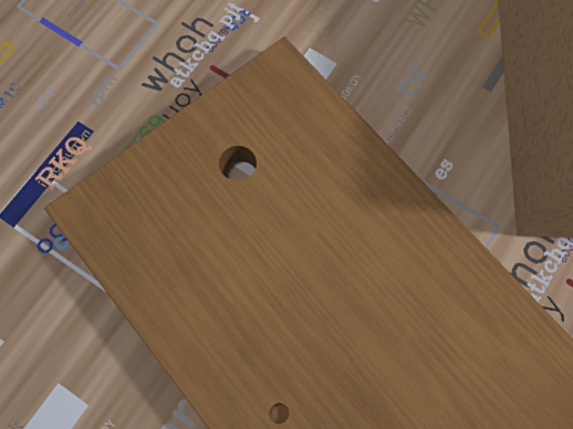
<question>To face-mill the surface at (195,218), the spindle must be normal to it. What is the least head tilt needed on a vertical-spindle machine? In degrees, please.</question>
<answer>0</answer>
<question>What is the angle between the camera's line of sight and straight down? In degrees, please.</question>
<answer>18</answer>
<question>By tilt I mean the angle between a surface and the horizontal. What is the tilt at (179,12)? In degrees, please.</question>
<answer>0</answer>
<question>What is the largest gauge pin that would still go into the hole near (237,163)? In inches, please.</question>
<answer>0.5</answer>
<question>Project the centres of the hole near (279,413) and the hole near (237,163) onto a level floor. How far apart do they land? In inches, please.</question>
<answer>3.4</answer>
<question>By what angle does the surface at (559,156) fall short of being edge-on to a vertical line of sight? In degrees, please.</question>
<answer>0</answer>
